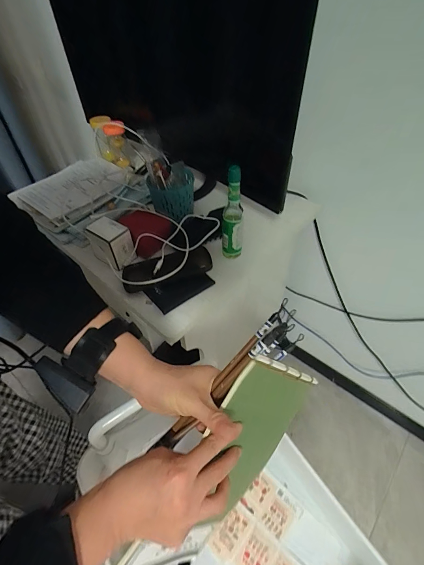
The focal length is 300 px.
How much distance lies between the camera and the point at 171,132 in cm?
93.7

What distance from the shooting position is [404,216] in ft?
2.191

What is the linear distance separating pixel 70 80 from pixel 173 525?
1.161 m

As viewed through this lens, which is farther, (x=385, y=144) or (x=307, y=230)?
(x=307, y=230)

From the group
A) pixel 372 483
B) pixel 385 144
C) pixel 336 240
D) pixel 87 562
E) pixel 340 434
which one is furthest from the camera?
pixel 340 434

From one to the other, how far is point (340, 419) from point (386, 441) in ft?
0.522

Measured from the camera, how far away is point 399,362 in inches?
34.99

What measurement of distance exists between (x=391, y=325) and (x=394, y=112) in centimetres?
61.1

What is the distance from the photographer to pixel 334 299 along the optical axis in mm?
933

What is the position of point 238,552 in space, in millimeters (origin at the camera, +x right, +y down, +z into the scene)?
(37, 375, 420)

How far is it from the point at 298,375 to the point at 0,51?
3.520ft

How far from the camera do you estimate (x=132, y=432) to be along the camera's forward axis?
0.496 m

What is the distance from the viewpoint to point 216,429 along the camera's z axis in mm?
289

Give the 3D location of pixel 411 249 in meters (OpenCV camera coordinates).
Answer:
(0.487, -0.081, 0.740)

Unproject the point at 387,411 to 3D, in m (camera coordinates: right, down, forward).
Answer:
(0.637, 0.467, 1.097)

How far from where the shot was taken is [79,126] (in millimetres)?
1041

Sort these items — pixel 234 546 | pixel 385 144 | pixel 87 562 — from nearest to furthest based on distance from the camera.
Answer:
1. pixel 87 562
2. pixel 234 546
3. pixel 385 144

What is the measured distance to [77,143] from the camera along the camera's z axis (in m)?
1.059

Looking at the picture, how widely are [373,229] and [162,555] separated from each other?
2.421 ft

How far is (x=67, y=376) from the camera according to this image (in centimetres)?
32.0

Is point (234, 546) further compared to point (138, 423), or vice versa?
point (138, 423)

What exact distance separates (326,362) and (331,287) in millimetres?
382

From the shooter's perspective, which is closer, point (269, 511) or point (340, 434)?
point (269, 511)
